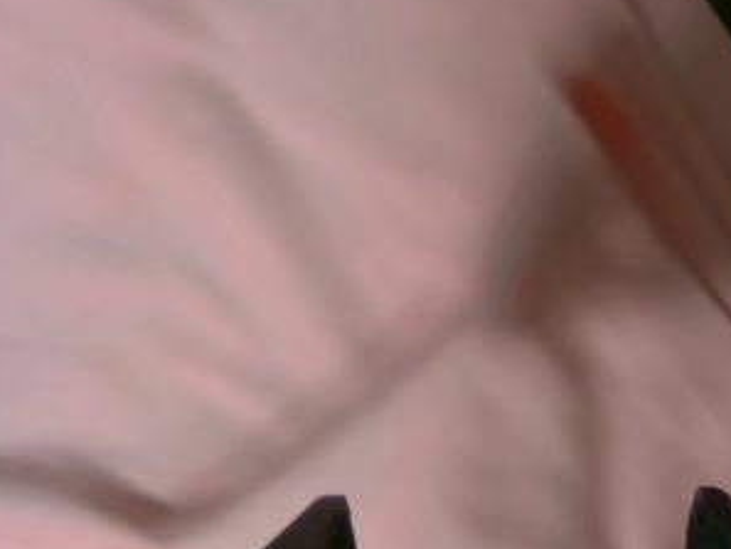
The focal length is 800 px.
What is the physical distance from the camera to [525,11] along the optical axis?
0.152m

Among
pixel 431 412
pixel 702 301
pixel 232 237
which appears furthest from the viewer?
pixel 232 237

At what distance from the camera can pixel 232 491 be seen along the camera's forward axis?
19.7 centimetres

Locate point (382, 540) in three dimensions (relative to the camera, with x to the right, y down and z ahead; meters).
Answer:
(0.004, 0.058, 0.178)

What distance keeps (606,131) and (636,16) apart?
2.2 centimetres

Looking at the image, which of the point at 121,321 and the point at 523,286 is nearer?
the point at 523,286

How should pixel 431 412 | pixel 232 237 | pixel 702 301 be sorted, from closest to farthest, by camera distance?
pixel 702 301 → pixel 431 412 → pixel 232 237

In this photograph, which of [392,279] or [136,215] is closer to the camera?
[392,279]

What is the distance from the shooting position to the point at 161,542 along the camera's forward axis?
0.209 m

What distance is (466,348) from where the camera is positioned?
0.164m

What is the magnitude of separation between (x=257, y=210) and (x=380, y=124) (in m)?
0.036

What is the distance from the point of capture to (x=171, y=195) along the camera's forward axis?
19.8 centimetres

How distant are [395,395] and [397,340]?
1.2cm

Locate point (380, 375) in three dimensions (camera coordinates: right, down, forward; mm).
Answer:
(4, 22, 174)

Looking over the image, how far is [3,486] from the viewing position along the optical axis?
0.234 meters

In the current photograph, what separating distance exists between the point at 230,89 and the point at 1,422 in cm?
11.3

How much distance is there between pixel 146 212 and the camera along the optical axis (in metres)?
0.202

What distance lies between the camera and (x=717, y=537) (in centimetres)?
7.6

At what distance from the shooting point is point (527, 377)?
0.518 ft

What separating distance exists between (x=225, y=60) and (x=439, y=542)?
0.116 metres

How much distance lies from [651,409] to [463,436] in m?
0.040

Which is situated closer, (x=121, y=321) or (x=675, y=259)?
(x=675, y=259)

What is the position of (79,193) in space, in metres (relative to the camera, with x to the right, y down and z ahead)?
(-0.068, -0.020, 0.212)
